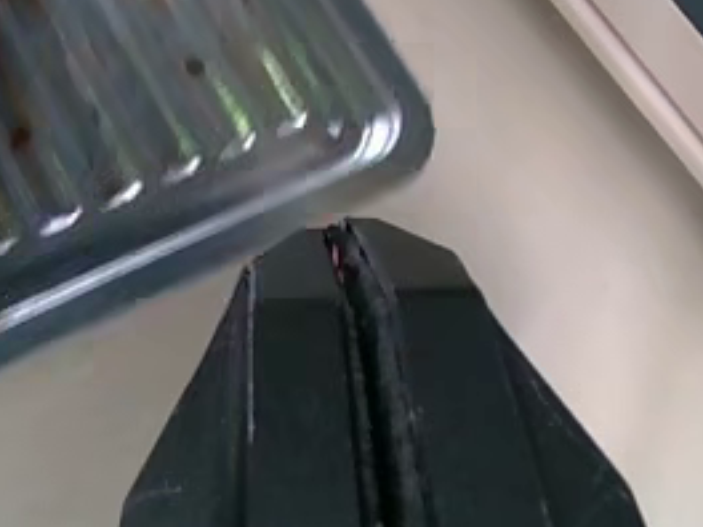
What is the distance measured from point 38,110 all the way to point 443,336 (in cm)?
14.3

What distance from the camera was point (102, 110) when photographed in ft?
0.66

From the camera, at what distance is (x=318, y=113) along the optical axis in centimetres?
21.3

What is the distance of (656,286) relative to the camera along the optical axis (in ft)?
0.86

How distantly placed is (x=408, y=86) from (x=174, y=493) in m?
0.17

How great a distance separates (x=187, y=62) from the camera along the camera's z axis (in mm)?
211

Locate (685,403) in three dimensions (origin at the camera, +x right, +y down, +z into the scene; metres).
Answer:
(0.077, 0.032, 0.249)

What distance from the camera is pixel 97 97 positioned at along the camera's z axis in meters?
0.20

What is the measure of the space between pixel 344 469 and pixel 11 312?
12.4 cm

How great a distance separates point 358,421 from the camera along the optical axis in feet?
0.23

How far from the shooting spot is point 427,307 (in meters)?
0.08

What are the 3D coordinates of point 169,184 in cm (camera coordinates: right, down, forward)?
(-3.5, -1.5, 19.8)

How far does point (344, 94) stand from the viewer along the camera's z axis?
216 millimetres

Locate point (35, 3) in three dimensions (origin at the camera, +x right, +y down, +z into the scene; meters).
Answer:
(-0.064, -0.053, 0.206)

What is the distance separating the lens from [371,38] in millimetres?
223

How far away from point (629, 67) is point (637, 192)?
4.5 cm

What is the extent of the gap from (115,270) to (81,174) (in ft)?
0.07

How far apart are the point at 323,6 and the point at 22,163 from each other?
73mm
